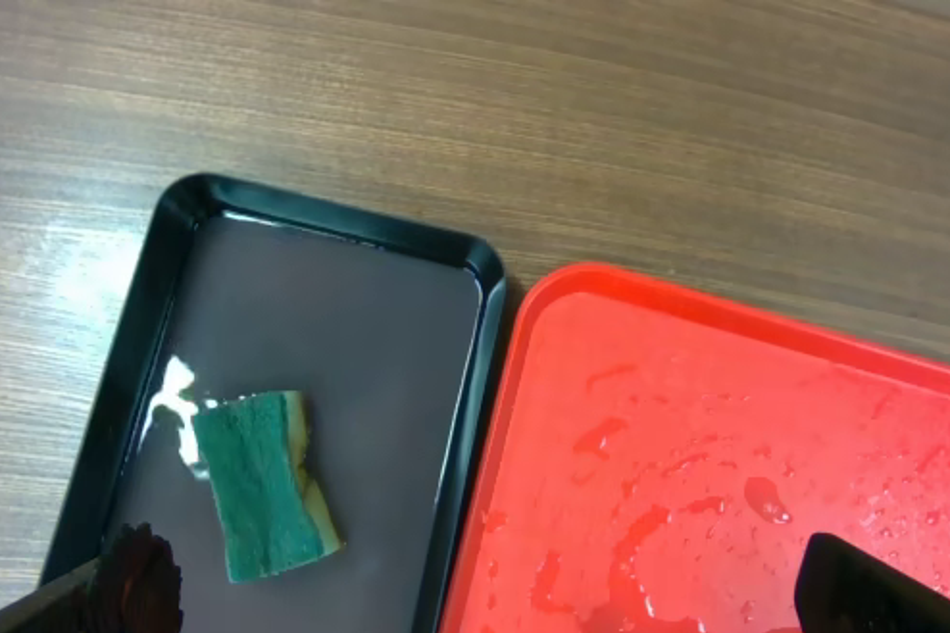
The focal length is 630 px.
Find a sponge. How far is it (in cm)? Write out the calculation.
Location: (266, 483)
Edges: (245, 397), (288, 571)
Size in pixels = √((288 − 245)² + (571 − 397)²) = 179 px
Actual size ≈ 9.0 cm
Distance = focal length × actual size ÷ size in pixels = 630 × 9.0 ÷ 179 = 31.7 cm
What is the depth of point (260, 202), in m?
0.349
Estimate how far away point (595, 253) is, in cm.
38.8
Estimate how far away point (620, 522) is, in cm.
36.3
